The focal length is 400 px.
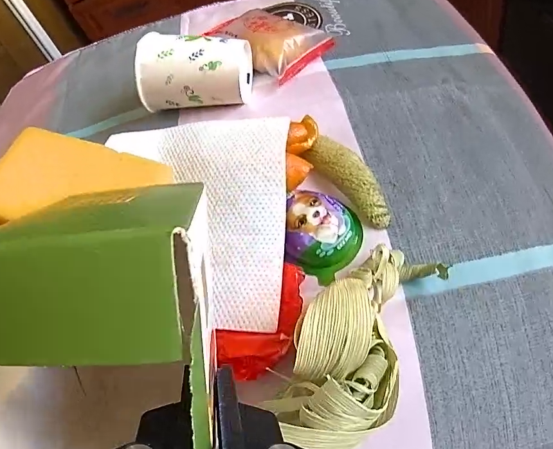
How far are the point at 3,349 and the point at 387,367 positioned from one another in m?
0.152

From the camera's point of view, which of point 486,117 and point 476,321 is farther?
point 486,117

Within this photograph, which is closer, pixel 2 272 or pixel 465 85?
pixel 2 272

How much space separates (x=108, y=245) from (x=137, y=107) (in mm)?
306

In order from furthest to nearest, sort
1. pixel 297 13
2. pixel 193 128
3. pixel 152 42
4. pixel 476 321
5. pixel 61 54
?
pixel 61 54, pixel 297 13, pixel 152 42, pixel 193 128, pixel 476 321

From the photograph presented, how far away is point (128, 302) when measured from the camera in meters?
0.080

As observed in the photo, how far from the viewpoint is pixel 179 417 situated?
85 mm

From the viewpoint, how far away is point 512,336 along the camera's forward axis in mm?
189

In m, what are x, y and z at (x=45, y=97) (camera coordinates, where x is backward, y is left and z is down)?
(-0.401, 0.267, -0.164)

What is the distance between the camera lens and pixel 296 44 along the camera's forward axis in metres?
0.318

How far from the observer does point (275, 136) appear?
0.227 meters

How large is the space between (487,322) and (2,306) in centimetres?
22.4

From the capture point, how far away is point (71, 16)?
122.6cm

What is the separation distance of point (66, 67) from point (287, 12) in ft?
0.916

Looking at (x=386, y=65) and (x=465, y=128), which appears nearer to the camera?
(x=465, y=128)

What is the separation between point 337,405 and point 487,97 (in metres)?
0.270

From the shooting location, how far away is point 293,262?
224 millimetres

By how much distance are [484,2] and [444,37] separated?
78.8 cm

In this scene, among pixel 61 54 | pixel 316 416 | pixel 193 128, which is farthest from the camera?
pixel 61 54

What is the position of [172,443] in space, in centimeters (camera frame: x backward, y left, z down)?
(-7.6, 2.2, 4.9)

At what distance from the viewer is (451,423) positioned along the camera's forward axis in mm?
171

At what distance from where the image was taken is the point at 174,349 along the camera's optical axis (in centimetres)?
8.4

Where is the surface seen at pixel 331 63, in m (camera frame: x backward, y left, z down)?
(-0.330, -0.053, -0.143)
